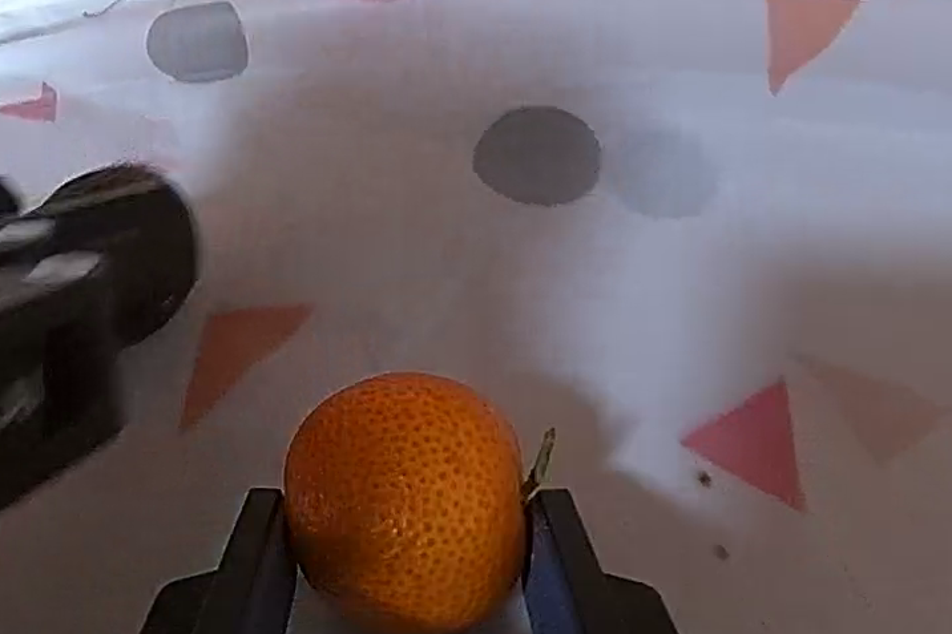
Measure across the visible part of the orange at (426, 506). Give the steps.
Physical size ≈ 3.4 cm
Edge pixels: (284, 489), (525, 518)
Size in the image = √((525 - 284)² + (518 - 489)²) = 243 px
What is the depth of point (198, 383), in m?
0.16
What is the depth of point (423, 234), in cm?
18.2
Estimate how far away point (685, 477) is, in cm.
13.7
